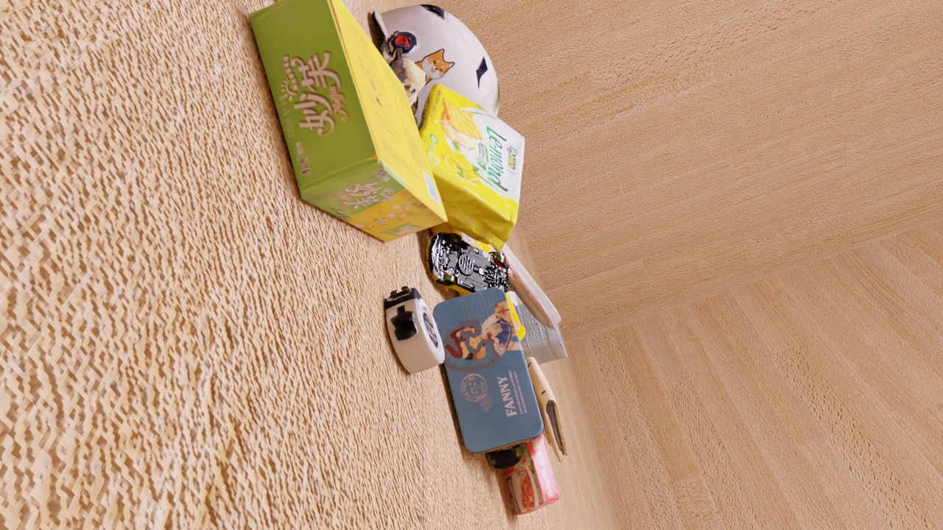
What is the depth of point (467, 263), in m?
0.858
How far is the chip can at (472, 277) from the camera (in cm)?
96.6
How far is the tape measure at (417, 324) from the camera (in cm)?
60.5
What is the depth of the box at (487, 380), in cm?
73.4
